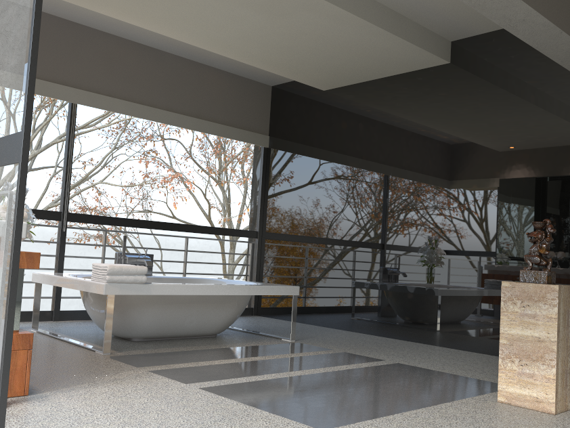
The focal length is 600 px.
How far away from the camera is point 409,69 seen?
6250 mm

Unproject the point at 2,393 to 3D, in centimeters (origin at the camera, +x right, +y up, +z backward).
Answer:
(-81, -51, -170)

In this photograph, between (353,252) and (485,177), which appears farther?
(353,252)

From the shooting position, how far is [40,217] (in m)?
5.81

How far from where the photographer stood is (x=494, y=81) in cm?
562

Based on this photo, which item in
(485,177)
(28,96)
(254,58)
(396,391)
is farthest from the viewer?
(254,58)

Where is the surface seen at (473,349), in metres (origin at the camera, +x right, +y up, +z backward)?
(1.73, -1.24, -5.51)

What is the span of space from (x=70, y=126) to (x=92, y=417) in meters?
4.02

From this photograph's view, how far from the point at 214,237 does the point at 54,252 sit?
2.58m

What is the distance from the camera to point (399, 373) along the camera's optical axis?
13.8ft

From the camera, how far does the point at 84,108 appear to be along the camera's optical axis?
786cm

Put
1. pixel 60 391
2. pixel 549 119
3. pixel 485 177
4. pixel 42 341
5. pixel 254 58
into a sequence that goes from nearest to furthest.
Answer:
1. pixel 60 391
2. pixel 42 341
3. pixel 549 119
4. pixel 485 177
5. pixel 254 58

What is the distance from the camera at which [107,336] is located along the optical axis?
4222mm

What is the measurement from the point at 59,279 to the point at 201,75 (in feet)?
10.8

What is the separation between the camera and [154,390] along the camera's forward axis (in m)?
3.23

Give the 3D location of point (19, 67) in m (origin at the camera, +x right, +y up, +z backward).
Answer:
(-1.54, 0.85, -3.48)

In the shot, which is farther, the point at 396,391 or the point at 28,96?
the point at 396,391

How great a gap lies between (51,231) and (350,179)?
11.8 feet

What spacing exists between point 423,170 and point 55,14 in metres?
3.96

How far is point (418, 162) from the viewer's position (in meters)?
6.14

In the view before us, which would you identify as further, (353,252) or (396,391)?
(353,252)

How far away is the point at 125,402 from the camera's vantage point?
294 centimetres

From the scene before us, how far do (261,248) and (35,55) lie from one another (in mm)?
6054
